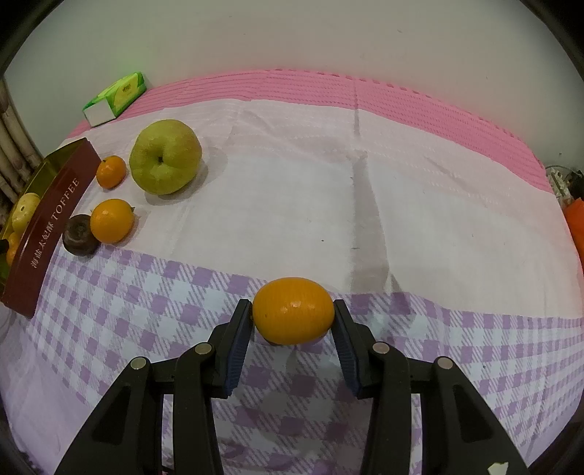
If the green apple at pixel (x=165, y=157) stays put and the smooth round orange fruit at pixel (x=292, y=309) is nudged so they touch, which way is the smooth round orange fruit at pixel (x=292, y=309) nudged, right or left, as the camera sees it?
left
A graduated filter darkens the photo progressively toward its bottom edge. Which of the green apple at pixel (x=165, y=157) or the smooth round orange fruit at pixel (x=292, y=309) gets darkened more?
the smooth round orange fruit
